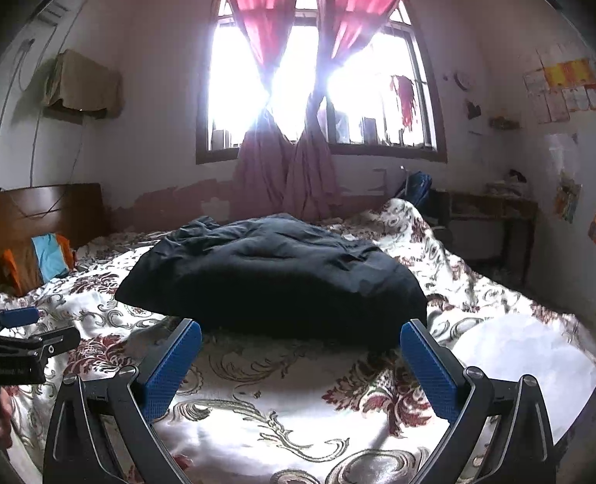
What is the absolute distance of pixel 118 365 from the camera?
10.45 inches

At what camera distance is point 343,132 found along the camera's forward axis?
4.774 feet

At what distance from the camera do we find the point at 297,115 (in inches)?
56.67

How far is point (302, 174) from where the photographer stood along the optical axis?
54.87 inches

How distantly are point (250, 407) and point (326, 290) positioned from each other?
170mm

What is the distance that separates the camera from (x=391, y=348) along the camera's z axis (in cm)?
28.2

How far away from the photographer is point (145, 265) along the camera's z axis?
36.0 cm

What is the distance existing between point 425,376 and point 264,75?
174.8 centimetres

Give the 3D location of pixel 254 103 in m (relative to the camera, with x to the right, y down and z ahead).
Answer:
(-0.298, -0.967, 1.432)

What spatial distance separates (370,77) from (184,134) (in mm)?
1385

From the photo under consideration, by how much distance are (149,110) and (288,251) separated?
6.165 ft

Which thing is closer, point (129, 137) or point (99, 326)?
point (99, 326)

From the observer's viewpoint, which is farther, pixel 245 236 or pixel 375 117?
pixel 375 117

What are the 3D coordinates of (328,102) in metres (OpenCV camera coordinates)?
(0.201, -0.932, 1.383)

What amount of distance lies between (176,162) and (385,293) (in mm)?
1649

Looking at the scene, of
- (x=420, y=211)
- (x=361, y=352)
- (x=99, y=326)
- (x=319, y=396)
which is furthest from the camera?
(x=420, y=211)

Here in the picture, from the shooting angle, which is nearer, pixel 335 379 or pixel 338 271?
pixel 335 379

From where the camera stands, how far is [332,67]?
129.2 centimetres

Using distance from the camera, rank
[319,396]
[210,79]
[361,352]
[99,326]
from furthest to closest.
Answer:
[210,79] > [99,326] > [361,352] > [319,396]

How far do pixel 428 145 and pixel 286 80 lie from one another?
1.100 meters

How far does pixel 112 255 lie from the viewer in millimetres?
1034

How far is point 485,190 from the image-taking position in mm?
1413

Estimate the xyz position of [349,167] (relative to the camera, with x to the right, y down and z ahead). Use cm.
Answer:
(33.0, -47.8, 144.4)
